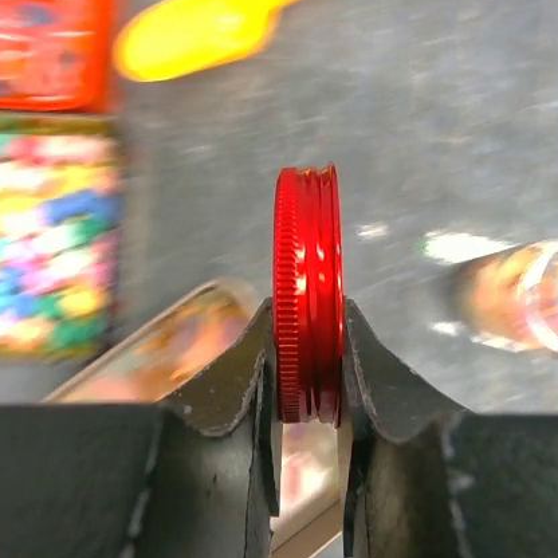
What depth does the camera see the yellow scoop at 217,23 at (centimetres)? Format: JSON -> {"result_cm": 38.1}
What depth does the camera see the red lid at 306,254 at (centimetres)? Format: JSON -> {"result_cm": 10.6}
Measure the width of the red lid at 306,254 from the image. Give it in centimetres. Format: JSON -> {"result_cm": 1.4}
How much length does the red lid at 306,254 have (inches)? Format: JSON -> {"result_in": 2.1}
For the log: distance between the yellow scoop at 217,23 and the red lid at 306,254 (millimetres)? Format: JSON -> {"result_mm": 326}
